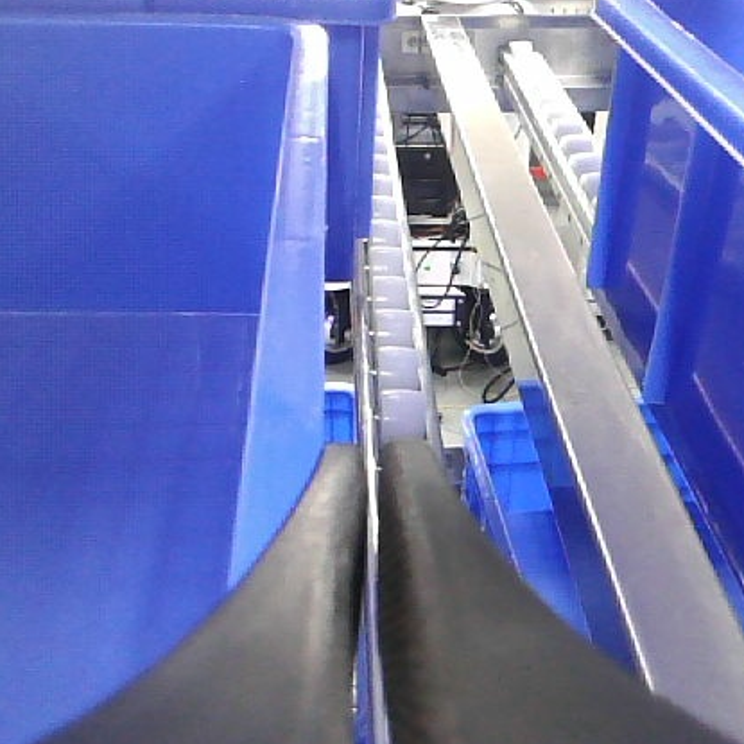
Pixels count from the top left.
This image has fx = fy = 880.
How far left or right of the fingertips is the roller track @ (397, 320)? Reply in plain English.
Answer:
The side-to-side move that centers the gripper on the roller track @ (397, 320) is 0.7 inches to the right.
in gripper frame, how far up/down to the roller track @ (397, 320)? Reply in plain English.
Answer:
The TCP, moving up or down in the end effector's frame to center on the roller track @ (397, 320), needs to go 5.3 inches down.
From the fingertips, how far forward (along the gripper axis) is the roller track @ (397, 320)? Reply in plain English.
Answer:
Along where the gripper points, the separation between its tips and the roller track @ (397, 320) is 14.2 inches.
